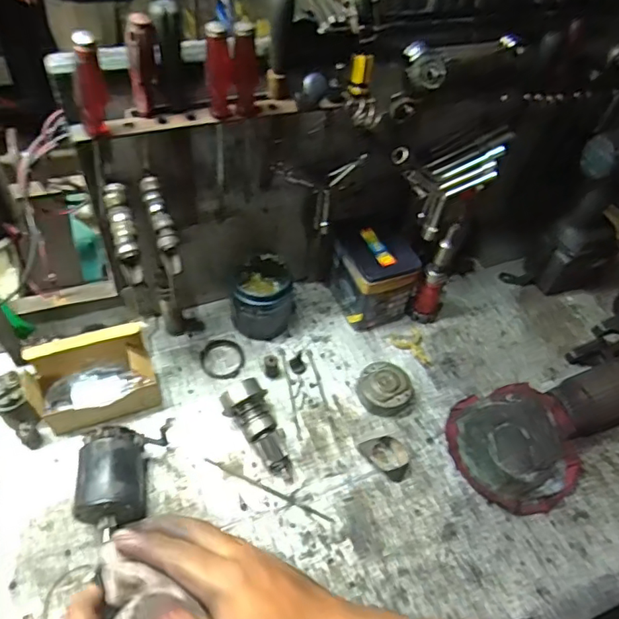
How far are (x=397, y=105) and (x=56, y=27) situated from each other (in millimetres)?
1663

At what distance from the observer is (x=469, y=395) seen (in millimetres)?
780

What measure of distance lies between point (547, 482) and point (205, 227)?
0.571 m

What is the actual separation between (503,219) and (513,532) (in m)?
0.497

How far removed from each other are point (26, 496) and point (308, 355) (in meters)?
0.405

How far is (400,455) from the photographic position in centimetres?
69.9

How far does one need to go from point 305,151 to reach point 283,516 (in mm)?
461

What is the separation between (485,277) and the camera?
92.0 centimetres

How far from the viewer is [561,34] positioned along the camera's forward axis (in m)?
0.642

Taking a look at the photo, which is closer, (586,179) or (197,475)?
(197,475)

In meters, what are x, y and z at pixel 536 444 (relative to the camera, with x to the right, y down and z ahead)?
(0.306, 0.183, 0.711)

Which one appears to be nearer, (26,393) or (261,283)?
(26,393)

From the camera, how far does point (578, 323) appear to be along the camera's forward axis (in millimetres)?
873

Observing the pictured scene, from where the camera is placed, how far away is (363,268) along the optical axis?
743 mm

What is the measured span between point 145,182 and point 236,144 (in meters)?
0.116

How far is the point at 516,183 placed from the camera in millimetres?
841

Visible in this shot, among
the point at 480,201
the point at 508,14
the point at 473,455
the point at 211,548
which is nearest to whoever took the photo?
the point at 211,548

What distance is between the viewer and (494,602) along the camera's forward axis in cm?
60.7

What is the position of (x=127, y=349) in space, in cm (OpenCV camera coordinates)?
(-23.4, 5.2, 67.8)

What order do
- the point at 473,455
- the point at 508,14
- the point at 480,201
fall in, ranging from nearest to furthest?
the point at 508,14 < the point at 473,455 < the point at 480,201

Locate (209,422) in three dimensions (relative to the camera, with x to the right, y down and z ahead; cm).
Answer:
(-13.6, 15.4, 71.8)

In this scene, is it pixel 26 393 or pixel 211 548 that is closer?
pixel 211 548

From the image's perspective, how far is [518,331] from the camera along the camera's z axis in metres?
0.861
